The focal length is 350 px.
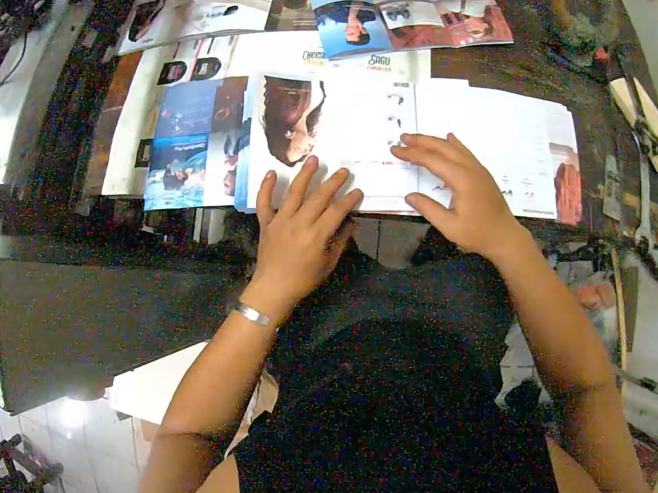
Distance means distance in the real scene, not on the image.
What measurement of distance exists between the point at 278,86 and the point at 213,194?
0.537 ft

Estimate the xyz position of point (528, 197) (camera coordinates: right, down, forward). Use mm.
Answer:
(264, -71, 407)

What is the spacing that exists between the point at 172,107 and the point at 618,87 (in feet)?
2.393

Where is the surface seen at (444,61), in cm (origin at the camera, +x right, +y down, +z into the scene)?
(16.2, -27.3, 43.6)

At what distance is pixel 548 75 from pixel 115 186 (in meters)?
0.682

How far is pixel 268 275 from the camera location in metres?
0.388

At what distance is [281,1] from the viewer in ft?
1.515

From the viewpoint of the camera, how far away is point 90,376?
1.377 feet

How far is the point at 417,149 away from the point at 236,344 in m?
0.287

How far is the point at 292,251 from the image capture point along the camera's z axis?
38.3 cm

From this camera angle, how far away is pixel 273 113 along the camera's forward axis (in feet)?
1.358

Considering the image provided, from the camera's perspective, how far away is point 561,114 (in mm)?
408

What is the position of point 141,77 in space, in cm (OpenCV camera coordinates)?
(-30.8, -28.3, 46.3)

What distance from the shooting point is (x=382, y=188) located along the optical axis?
1.372 ft

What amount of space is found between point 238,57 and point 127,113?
195mm

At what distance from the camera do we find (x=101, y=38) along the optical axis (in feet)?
1.507

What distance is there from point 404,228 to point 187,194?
0.286m

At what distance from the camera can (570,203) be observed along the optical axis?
1.322 feet
